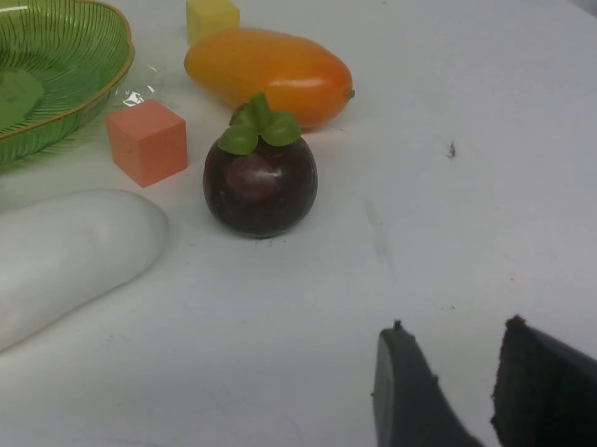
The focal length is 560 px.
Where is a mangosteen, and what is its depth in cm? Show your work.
Pixel: (259, 185)
Endpoints: (228, 228), (298, 121)
Size in the image = √((298 - 228)² + (228 - 121)²) = 128 px
Actual size ≈ 6.7 cm
Depth = focal length · actual size / size in the image = 560 · 6.7 / 128 = 29.3 cm
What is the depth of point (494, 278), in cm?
29.7
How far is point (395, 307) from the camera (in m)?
0.282
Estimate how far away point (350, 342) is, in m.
0.266
